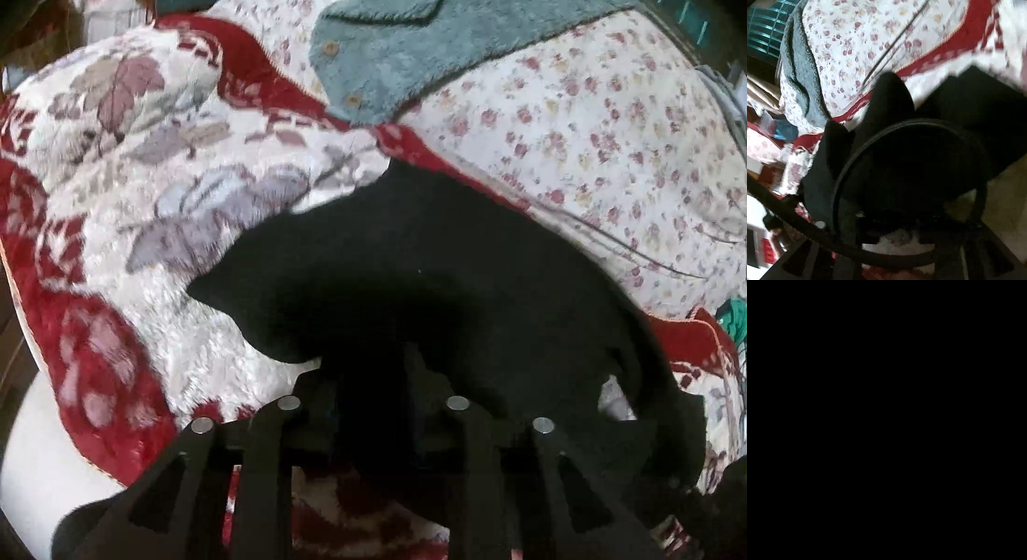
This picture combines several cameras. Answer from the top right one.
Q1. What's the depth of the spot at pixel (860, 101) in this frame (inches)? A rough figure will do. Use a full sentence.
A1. The spot at pixel (860, 101) appears at a camera distance of 18 in.

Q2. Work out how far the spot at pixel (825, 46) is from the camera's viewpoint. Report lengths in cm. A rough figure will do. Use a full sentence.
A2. The camera sees the spot at pixel (825, 46) at a depth of 43 cm.

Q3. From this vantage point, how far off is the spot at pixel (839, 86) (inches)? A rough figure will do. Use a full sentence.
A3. The distance between the lens and the spot at pixel (839, 86) is 20 in.

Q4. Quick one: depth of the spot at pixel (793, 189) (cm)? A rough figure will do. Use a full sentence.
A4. The spot at pixel (793, 189) appears at a camera distance of 63 cm.

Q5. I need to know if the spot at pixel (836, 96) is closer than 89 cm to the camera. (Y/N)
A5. Y

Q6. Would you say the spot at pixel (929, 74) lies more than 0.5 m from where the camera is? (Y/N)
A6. N

